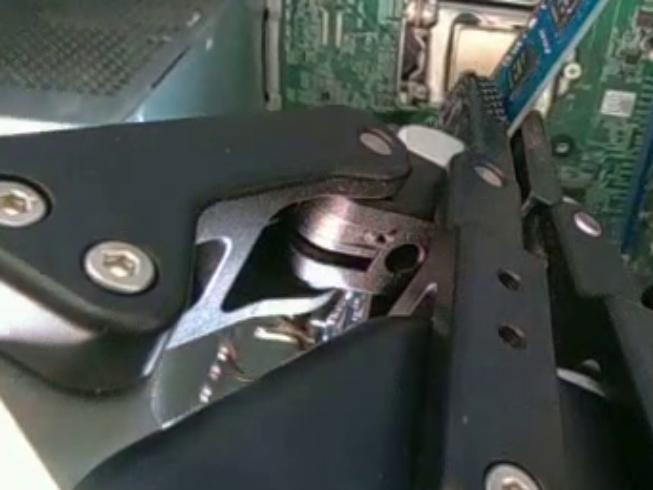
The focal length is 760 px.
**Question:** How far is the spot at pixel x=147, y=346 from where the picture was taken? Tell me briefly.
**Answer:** Close to 0.076 metres.

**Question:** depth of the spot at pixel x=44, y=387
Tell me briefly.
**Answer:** Roughly 0.078 metres.

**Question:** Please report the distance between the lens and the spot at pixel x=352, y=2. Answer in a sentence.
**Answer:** The depth is 0.302 metres.

